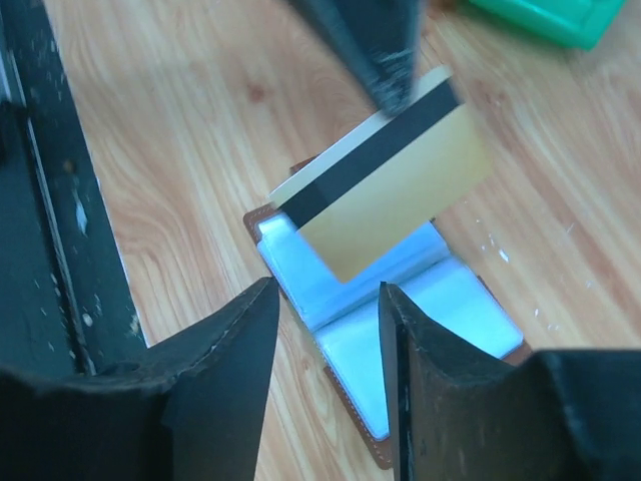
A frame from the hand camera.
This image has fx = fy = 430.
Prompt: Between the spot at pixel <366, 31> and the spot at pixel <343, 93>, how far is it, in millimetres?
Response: I get 162 millimetres.

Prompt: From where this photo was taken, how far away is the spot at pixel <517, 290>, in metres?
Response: About 0.252 metres.

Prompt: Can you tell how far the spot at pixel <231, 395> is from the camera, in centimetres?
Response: Somewhere near 9.8 centimetres.

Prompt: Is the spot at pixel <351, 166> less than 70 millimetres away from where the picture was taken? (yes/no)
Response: no

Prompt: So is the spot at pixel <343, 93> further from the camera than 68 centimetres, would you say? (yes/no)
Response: no

